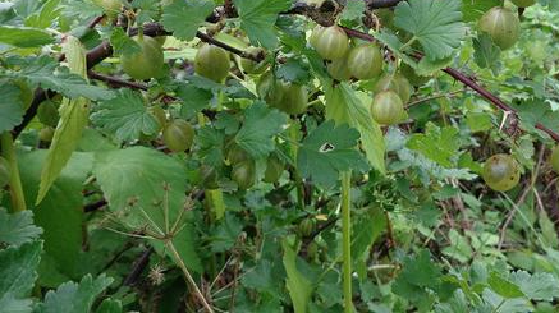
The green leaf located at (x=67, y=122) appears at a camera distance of 32.4 cm.
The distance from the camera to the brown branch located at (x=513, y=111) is 35.2 cm.
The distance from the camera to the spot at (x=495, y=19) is 32.8 cm.
